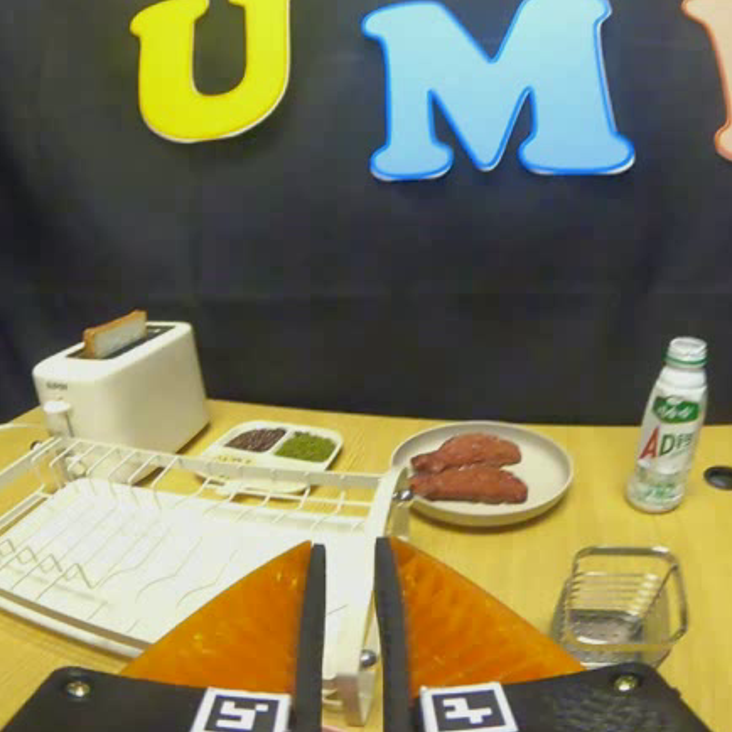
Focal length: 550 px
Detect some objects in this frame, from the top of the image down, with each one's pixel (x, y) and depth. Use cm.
1. bread slice: [107, 339], 61.9 cm
2. white toaster: [149, 395], 61.5 cm
3. white plastic bottle: [673, 415], 43.6 cm
4. reddish brown sausage: [462, 449], 60.5 cm
5. white round plate: [545, 468], 56.9 cm
6. reddish brown sausage: [496, 484], 53.0 cm
7. metal wire basket: [616, 604], 32.0 cm

